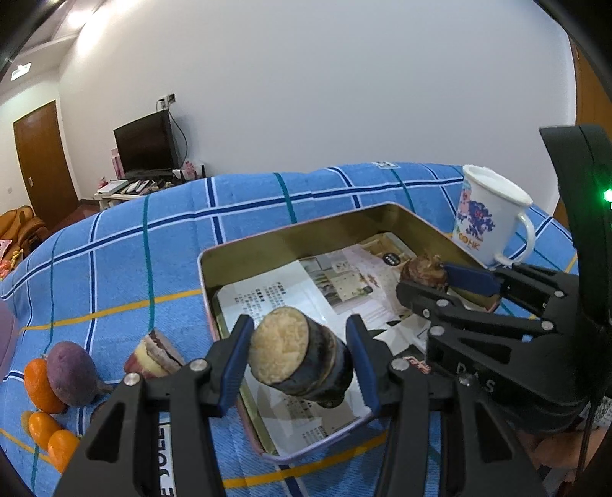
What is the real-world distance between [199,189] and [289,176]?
0.10 metres

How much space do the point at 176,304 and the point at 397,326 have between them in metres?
0.18

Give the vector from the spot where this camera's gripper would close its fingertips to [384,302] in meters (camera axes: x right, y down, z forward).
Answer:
(0.071, -0.001, 0.054)

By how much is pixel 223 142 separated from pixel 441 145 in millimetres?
1243

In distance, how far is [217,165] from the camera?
1.40m

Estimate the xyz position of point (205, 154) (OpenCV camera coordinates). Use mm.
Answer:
(-636, -726, 1371)

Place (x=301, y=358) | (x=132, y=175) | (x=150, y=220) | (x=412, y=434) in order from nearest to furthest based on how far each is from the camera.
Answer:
1. (x=412, y=434)
2. (x=301, y=358)
3. (x=150, y=220)
4. (x=132, y=175)

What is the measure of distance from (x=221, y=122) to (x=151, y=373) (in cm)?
147.7

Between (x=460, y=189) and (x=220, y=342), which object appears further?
(x=460, y=189)

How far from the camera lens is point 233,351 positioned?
0.09 meters

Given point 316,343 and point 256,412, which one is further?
point 256,412

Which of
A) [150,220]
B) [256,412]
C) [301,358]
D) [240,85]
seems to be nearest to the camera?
[301,358]

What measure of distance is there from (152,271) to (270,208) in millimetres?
136

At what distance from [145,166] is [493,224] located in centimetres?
200.9

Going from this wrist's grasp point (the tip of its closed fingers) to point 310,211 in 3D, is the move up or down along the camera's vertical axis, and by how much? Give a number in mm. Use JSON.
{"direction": "up", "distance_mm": 87}

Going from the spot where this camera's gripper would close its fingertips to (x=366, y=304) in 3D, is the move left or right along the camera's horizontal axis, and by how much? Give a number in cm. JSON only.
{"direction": "right", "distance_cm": 5.4}

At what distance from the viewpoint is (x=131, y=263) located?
7.59 inches

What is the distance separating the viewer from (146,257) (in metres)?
0.20

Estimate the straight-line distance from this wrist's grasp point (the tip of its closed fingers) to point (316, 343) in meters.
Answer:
0.04

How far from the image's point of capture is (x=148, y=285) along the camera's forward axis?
0.19 metres

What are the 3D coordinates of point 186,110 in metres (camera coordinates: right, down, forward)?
(-0.765, -1.020, 1.195)

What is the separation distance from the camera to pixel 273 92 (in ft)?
3.28

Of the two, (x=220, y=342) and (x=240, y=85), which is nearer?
(x=220, y=342)

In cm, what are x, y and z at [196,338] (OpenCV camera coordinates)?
(-8.0, 6.0, 16.1)

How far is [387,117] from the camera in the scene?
0.90 meters

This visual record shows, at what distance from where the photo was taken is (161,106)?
117.4 cm

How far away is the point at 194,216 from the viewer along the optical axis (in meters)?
0.22
